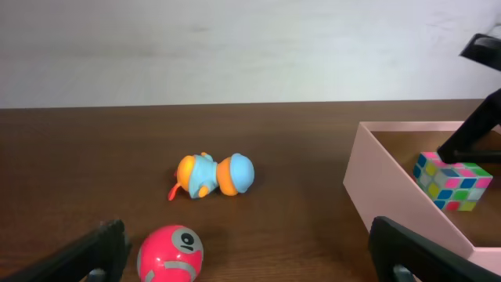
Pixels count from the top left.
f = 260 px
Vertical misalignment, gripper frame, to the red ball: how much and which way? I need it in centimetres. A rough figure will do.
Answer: down: 10
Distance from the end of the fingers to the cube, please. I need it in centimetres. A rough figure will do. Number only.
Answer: 32
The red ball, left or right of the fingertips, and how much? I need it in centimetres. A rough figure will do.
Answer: left: 7
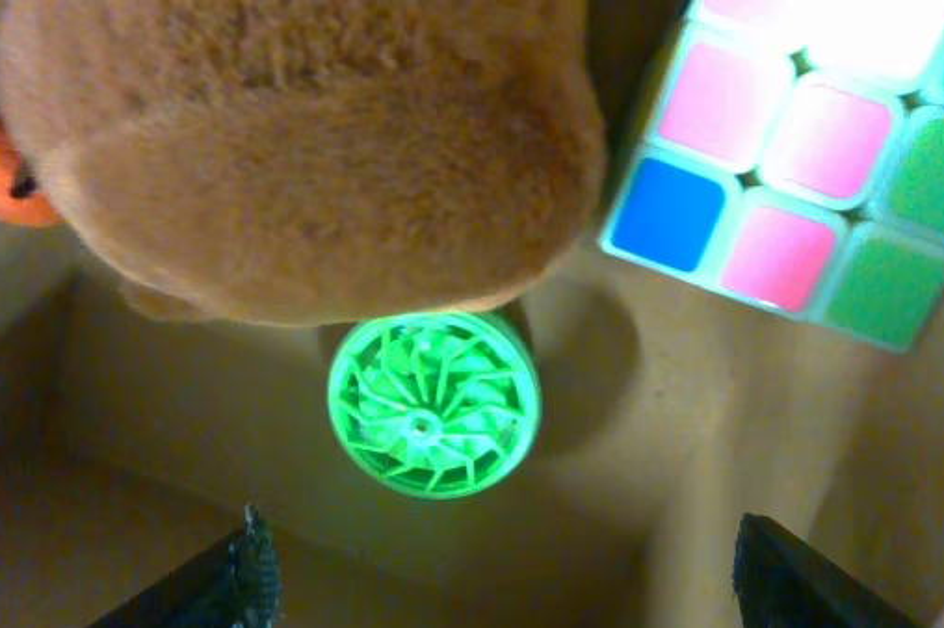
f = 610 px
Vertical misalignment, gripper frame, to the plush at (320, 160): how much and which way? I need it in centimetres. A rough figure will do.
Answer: up: 6
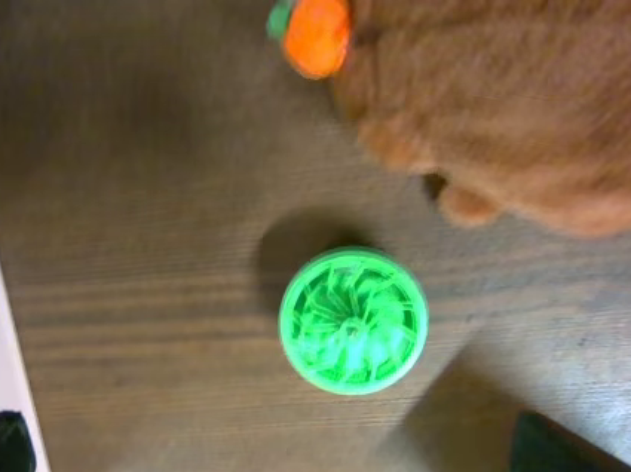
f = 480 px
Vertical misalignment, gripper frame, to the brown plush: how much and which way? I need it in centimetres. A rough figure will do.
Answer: up: 6
